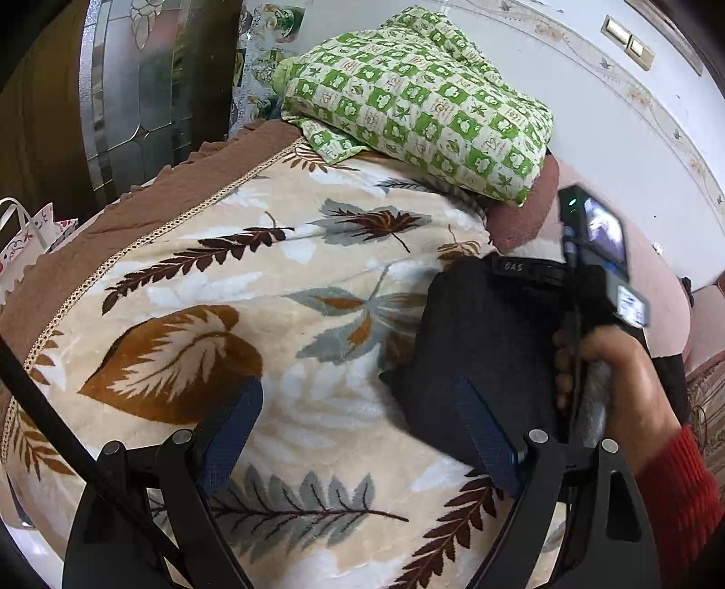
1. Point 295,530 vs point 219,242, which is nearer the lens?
point 295,530
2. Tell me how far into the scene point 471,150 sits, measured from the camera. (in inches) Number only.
13.6
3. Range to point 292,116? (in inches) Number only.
17.8
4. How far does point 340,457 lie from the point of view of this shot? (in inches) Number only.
7.0
